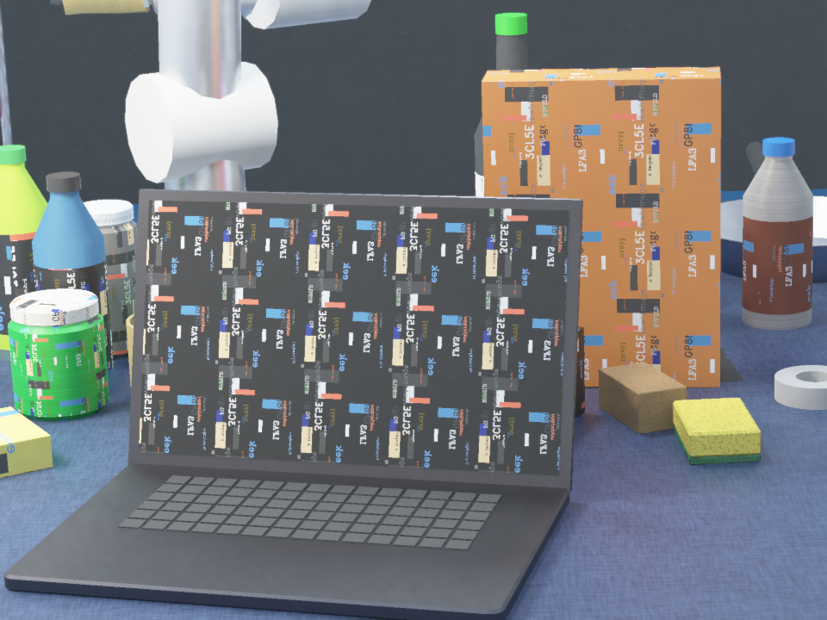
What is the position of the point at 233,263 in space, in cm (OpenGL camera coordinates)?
(-14.2, 3.7, -169.8)

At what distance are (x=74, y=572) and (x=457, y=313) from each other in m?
0.358

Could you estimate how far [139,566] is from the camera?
4.939 ft

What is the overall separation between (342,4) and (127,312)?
496mm

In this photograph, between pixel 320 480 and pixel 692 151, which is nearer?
pixel 320 480

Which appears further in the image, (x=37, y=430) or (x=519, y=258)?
(x=37, y=430)

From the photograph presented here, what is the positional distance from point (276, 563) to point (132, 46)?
411.7 cm

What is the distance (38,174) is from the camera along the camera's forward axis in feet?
18.325

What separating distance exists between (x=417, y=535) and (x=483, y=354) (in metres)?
0.172

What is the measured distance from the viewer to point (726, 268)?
2265mm

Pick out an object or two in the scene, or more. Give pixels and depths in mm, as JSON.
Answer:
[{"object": "box", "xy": [631, 199], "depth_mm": 1857}, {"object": "laptop", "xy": [337, 407], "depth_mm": 1674}]

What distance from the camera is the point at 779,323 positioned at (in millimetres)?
2061

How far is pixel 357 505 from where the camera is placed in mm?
1605

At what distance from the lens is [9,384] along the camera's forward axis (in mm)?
1977

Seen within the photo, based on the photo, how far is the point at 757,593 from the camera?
1.451 meters

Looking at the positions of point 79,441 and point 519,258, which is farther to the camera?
point 79,441

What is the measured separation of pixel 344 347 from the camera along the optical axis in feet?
5.490

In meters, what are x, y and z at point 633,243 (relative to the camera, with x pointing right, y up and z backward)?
(0.191, 0.058, -1.867)
